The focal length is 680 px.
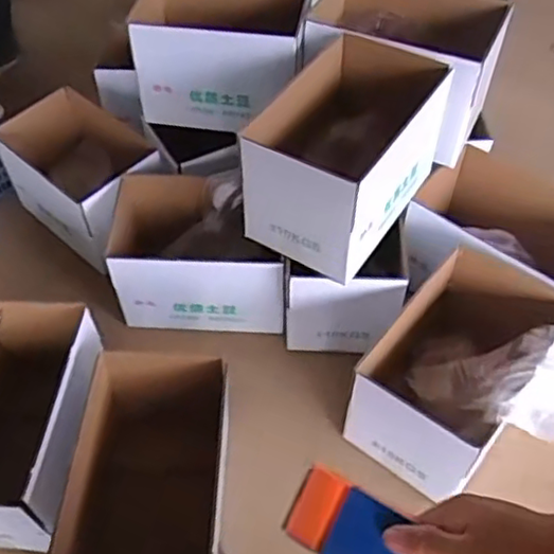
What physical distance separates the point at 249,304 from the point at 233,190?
277 millimetres

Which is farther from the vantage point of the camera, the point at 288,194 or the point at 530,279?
the point at 530,279

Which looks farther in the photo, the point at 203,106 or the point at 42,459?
the point at 203,106

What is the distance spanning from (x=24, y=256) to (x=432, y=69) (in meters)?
1.26

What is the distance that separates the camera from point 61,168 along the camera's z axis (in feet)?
6.20

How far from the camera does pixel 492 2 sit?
1.57 metres

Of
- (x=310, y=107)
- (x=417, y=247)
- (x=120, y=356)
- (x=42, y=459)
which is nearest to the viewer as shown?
(x=42, y=459)

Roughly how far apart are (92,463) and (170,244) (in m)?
0.62

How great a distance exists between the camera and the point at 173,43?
4.984 ft

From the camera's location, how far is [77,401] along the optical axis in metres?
1.27

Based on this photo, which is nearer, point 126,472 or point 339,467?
point 126,472

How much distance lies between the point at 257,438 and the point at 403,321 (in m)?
0.41

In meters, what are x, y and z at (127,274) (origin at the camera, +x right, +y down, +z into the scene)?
(-0.338, -0.005, 1.518)

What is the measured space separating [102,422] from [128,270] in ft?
1.20

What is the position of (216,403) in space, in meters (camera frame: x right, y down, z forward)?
(-0.119, 0.243, 1.333)

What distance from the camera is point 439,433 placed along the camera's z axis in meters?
1.27

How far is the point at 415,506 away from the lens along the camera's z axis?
4.845ft

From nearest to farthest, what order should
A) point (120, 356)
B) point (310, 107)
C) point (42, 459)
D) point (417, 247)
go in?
point (42, 459) < point (120, 356) < point (310, 107) < point (417, 247)

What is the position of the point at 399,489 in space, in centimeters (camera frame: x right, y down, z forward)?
(25.2, 44.0, 148.5)

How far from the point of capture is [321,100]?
1499 mm

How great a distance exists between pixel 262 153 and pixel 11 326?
643 millimetres

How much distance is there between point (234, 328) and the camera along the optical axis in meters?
1.69

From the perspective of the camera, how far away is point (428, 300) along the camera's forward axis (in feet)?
4.86
